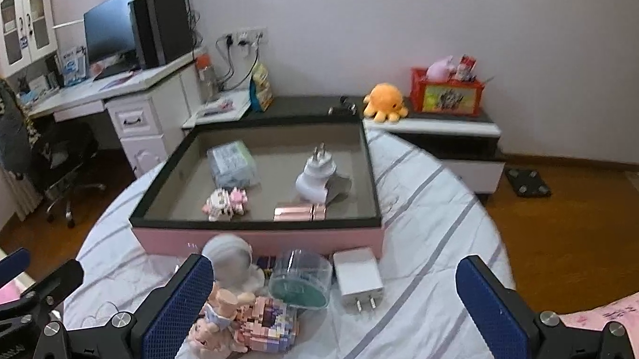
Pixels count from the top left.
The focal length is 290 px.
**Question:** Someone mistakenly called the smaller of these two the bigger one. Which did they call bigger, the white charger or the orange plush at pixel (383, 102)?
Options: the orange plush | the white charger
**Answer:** the white charger

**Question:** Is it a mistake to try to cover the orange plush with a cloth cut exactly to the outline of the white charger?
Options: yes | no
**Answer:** yes

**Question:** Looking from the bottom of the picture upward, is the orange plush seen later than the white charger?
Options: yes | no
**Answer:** yes

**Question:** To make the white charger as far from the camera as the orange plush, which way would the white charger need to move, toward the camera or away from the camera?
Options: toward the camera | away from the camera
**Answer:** away from the camera

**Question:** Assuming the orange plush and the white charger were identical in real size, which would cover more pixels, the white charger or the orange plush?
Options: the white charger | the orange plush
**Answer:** the white charger

